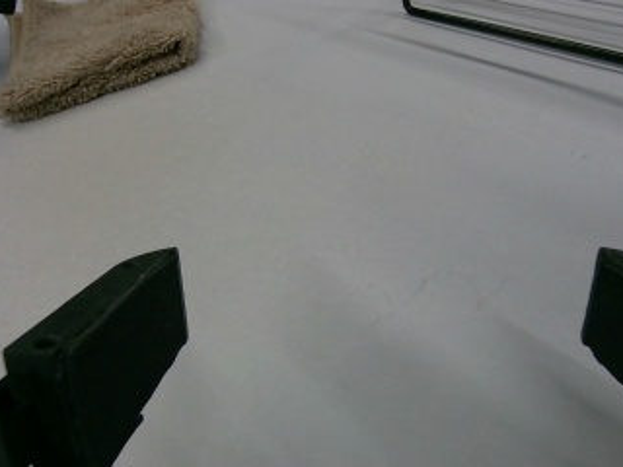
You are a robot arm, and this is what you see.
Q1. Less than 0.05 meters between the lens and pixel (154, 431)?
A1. No.

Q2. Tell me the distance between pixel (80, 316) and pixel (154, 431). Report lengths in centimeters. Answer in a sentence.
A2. Pixel (154, 431) lies at a distance from pixel (80, 316) of about 7.7 centimeters.

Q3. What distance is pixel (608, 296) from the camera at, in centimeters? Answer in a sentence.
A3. Pixel (608, 296) lies at roughly 7.8 centimeters from the camera.

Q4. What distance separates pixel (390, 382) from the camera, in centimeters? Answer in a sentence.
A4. Pixel (390, 382) appears at a camera distance of 11.9 centimeters.

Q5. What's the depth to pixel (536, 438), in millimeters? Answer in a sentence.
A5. From the viewpoint of this photo, pixel (536, 438) is 101 millimeters away.

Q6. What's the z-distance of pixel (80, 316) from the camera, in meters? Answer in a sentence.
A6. Relative to the camera, pixel (80, 316) sits at a depth of 0.067 meters.

